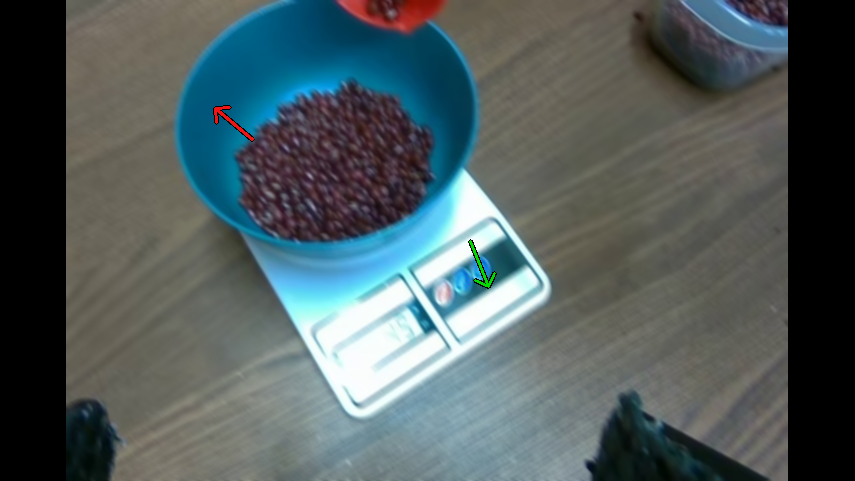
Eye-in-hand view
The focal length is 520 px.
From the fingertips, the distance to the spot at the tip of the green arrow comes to 0.246 m.
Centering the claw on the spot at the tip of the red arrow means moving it 0.090 m left and 0.011 m up.
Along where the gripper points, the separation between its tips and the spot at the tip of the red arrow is 0.251 m.
